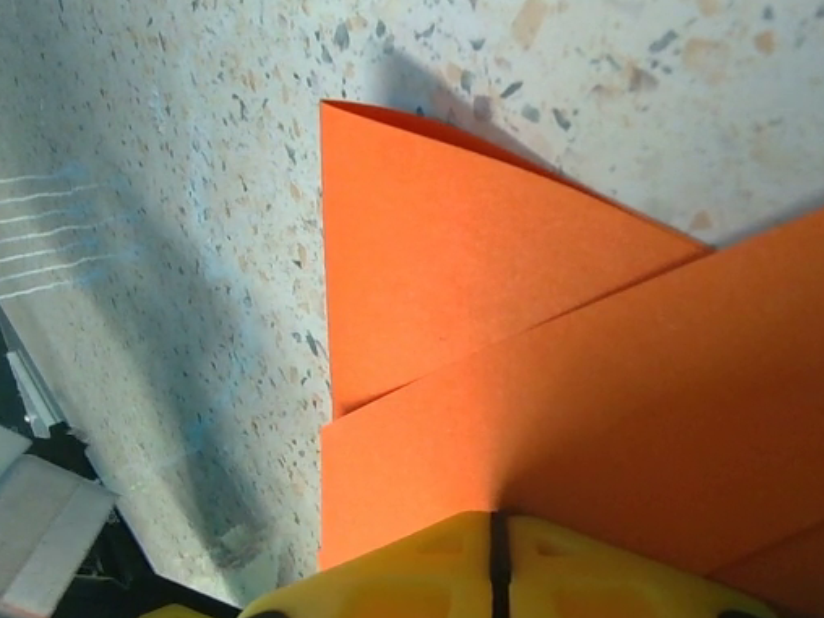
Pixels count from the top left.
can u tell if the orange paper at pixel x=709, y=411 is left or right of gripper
Right for the orange paper at pixel x=709, y=411.
